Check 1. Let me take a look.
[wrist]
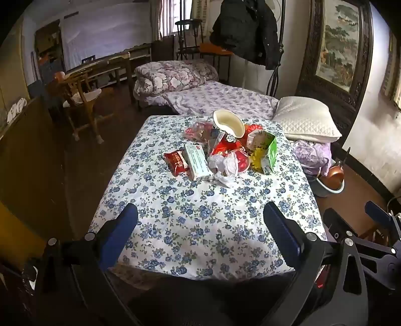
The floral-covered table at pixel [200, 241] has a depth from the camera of 23.3cm.
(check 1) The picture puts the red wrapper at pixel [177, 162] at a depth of 33.5cm.
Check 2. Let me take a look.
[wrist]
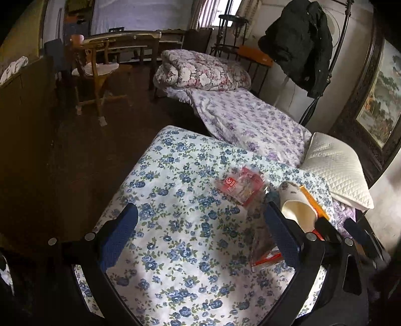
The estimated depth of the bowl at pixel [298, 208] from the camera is 18.6cm.
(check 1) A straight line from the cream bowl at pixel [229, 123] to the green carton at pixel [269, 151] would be 12.3cm long.
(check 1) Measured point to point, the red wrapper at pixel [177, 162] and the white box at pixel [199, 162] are 4.9cm apart.
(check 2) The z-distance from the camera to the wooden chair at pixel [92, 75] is 77.4cm.
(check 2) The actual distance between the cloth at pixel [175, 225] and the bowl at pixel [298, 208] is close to 18.2cm.
